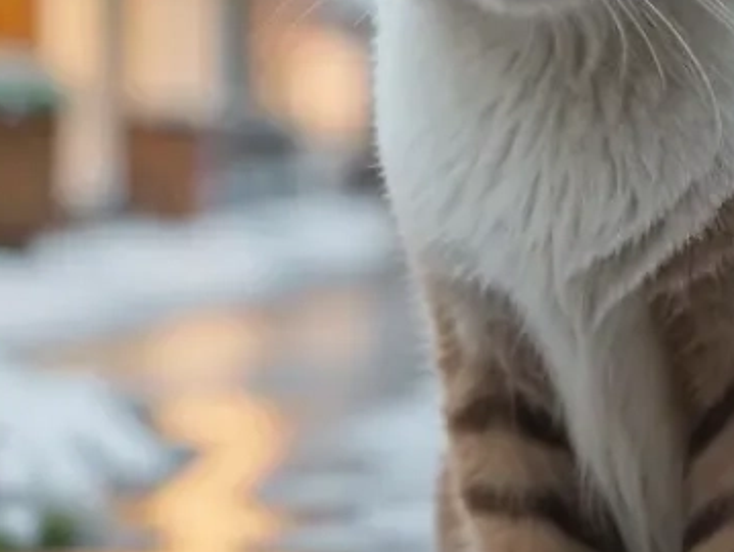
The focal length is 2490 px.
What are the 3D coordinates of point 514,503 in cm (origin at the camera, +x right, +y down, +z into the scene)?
(16, 25, 278)

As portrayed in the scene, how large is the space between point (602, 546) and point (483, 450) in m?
0.18

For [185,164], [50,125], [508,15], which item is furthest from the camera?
[185,164]

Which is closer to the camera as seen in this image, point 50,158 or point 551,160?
point 551,160

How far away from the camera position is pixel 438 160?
2.74 meters

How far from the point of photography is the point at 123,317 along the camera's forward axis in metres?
12.2

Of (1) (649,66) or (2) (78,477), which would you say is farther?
(2) (78,477)

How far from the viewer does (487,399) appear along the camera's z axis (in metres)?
2.80

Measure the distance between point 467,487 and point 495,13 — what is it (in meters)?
0.55

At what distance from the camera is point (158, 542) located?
17.2 feet

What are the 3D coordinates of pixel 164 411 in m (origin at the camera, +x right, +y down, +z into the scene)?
(-0.64, 0.43, 7.94)

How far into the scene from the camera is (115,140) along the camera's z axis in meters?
21.7

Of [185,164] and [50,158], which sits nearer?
[50,158]

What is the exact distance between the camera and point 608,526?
2817 millimetres

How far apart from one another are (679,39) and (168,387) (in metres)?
6.22

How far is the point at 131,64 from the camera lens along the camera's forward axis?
23.7 m

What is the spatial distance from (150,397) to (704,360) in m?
5.81

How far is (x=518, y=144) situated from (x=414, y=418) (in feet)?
16.0

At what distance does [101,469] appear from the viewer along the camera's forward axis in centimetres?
622

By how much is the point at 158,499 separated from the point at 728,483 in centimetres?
345

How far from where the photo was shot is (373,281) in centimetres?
1649

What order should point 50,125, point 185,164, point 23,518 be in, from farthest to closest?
point 185,164, point 50,125, point 23,518

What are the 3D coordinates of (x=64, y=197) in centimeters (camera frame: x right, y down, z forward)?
(-231, -60, 1903)
